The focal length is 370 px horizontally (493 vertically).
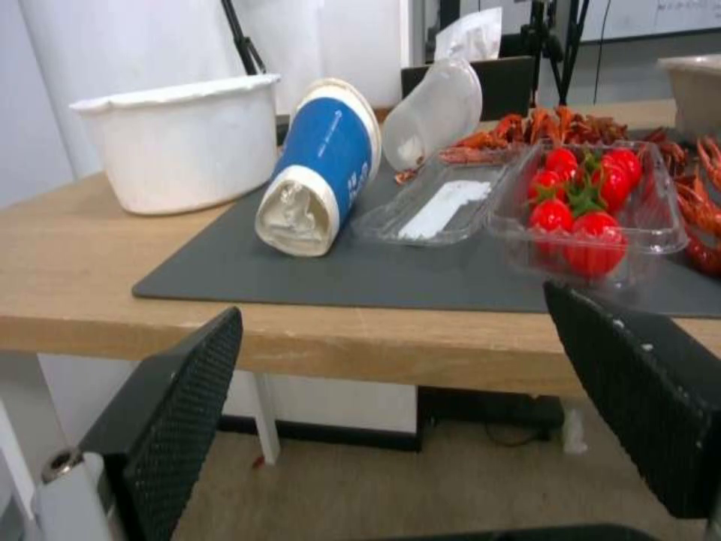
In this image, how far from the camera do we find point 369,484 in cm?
106.2

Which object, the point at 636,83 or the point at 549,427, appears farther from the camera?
the point at 636,83

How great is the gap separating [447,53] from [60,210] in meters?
0.651

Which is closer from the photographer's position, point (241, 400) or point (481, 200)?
point (481, 200)

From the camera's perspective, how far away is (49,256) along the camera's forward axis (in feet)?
1.143

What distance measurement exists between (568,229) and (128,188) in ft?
1.381

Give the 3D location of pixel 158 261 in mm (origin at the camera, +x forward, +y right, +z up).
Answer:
(312, -172, 7)

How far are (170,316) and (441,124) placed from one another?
354mm

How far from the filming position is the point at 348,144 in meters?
0.300

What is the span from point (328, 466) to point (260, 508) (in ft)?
0.696

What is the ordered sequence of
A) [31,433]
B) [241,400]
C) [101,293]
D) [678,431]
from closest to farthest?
[678,431] < [101,293] < [31,433] < [241,400]

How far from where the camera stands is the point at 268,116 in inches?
16.89

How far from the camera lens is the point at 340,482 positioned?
3.519 ft

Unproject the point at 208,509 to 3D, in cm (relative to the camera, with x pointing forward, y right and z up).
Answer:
(105.5, -44.1, -51.5)

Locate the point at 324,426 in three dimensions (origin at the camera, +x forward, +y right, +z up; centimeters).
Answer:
(118.8, -11.7, -37.4)

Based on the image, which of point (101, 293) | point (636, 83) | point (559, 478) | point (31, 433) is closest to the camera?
point (101, 293)

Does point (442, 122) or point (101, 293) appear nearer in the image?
point (101, 293)

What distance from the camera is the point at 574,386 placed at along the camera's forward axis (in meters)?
0.179

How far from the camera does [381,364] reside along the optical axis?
20.2 cm

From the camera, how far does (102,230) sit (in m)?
0.390

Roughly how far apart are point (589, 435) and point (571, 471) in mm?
139

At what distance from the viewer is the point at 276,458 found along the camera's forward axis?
116.3 centimetres

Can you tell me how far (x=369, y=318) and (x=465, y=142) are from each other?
0.942 ft
